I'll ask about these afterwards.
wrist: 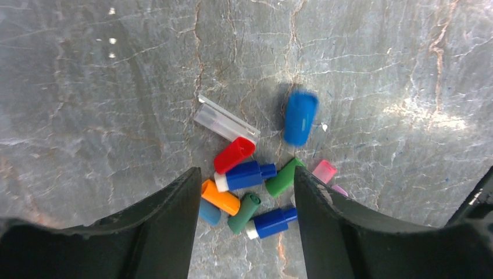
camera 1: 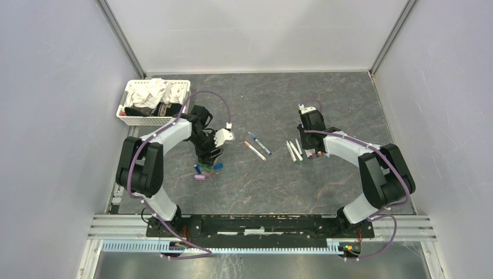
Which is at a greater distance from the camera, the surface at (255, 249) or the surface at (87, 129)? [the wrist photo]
the surface at (255, 249)
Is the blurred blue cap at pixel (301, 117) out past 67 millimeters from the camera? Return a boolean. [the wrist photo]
true
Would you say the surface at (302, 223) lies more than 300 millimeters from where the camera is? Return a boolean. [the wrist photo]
false
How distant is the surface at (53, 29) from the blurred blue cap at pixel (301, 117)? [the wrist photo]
~132 millimeters
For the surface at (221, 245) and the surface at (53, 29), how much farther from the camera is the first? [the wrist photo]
~85 millimeters
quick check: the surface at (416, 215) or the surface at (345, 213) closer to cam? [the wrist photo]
the surface at (345, 213)
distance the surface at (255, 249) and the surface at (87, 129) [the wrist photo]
~156 millimeters
